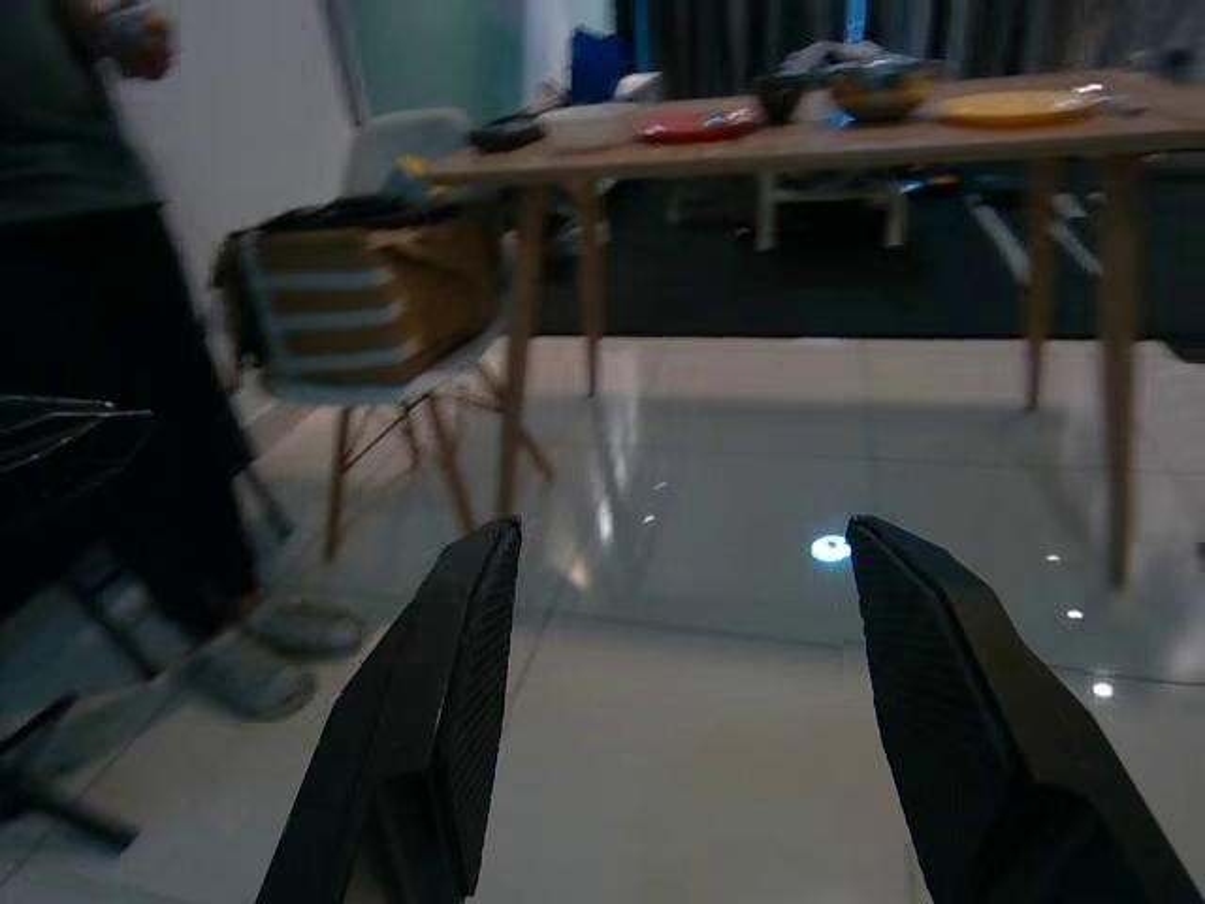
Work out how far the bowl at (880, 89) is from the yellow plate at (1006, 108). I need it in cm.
roughly 16.3 centimetres

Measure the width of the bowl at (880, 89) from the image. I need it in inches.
roughly 3.4 inches

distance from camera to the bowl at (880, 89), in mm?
roughly 1048 millimetres

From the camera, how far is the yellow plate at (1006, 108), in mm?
roughly 987 millimetres

